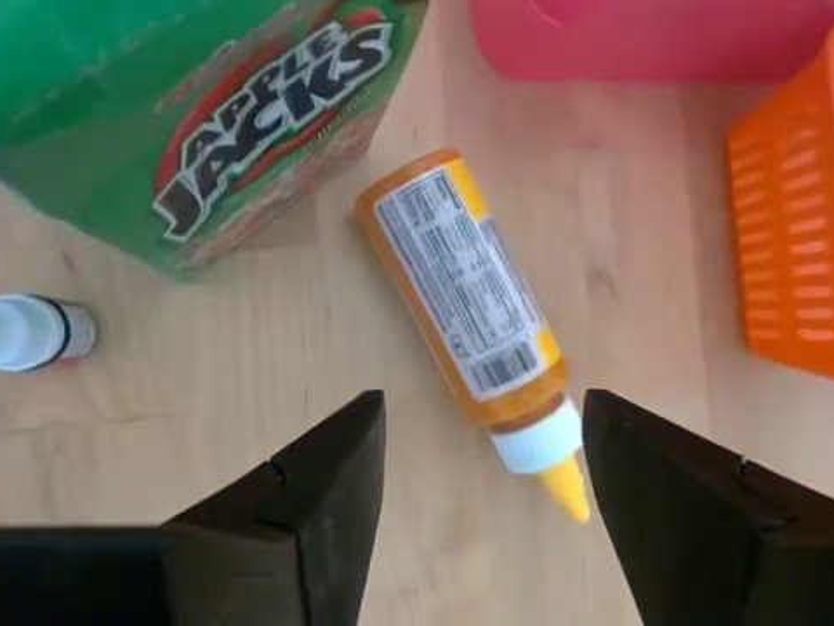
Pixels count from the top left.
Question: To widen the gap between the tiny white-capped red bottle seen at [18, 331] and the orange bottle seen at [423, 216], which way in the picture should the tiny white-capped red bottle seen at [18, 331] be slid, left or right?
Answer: left

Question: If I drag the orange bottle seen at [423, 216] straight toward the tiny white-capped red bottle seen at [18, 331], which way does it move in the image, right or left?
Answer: left

